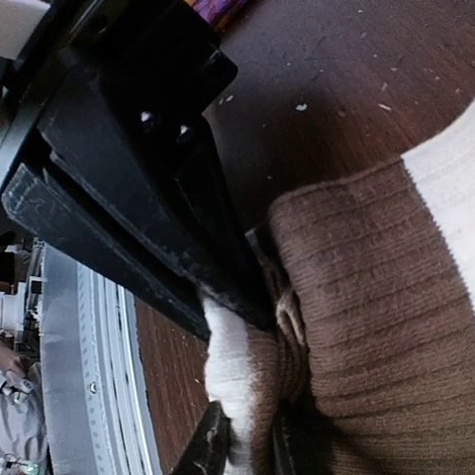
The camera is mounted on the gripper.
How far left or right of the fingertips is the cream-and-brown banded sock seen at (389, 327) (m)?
About 0.03 metres to the right, I think.

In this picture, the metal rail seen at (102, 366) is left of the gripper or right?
Going by the photo, left.

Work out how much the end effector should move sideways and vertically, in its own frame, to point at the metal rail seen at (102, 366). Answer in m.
It's 0.11 metres to the left and 0.10 metres down.

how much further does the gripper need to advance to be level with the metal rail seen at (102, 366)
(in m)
0.11 metres ahead.

